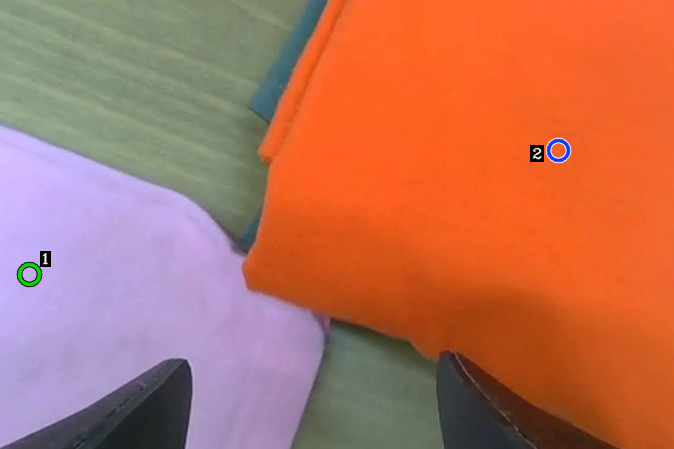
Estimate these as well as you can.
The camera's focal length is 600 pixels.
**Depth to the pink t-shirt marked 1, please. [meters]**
0.211m.

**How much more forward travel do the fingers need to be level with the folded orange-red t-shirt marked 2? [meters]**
0.059m.

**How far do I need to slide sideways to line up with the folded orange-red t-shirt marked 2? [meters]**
0.070m right.

